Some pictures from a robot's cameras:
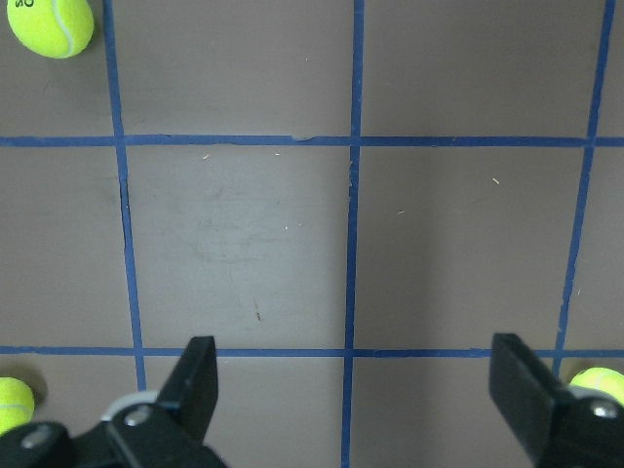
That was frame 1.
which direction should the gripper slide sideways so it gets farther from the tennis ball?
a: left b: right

b

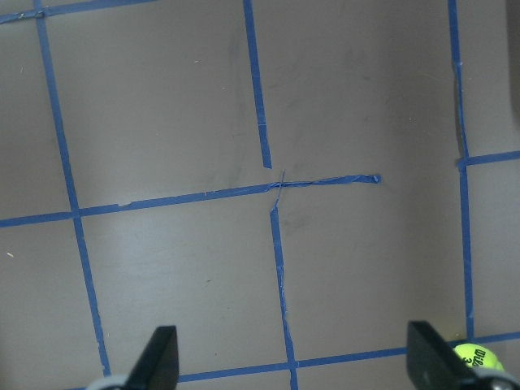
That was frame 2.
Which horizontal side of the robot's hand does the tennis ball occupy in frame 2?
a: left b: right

b

